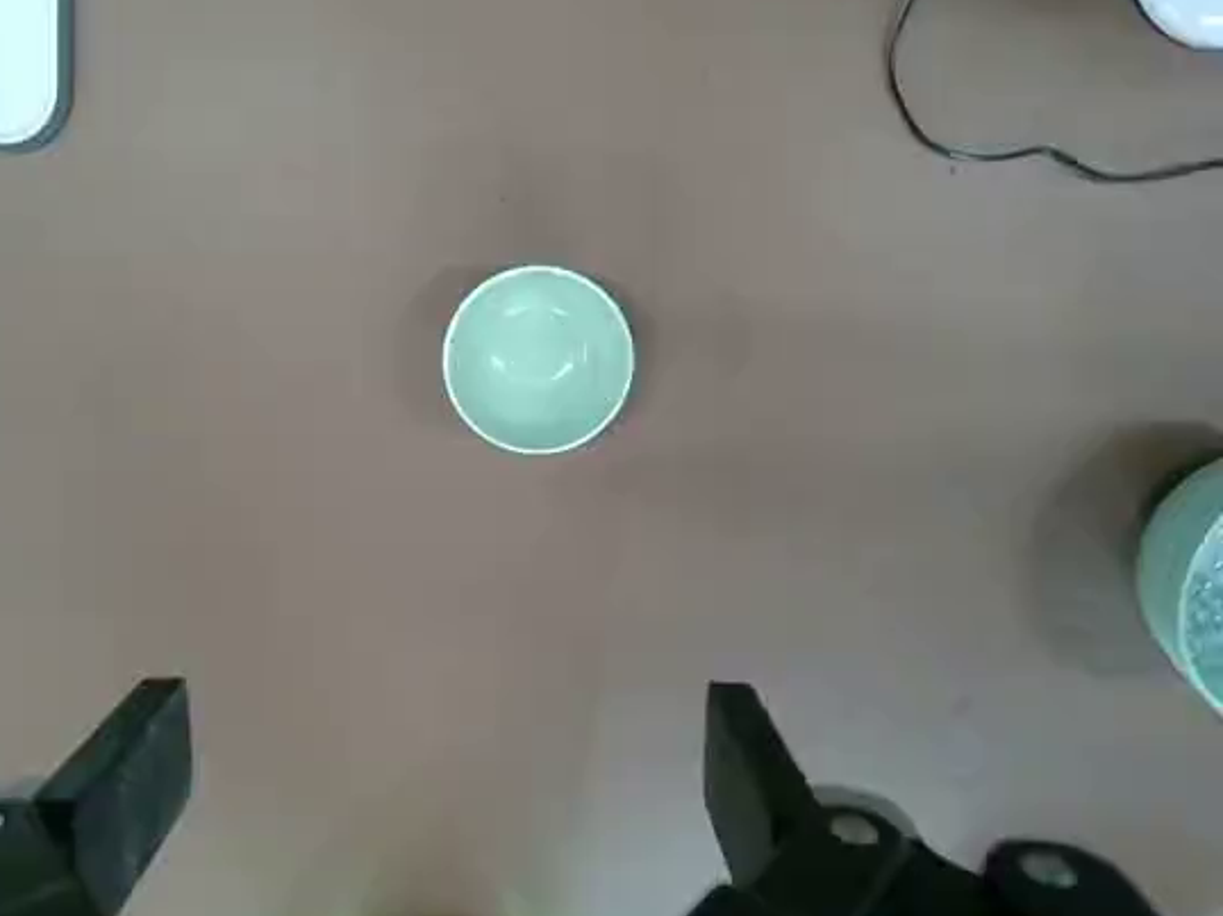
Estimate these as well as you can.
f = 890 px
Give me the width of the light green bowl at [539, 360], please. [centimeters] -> 12.1 cm
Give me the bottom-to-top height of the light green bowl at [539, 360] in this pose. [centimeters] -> 4.2 cm
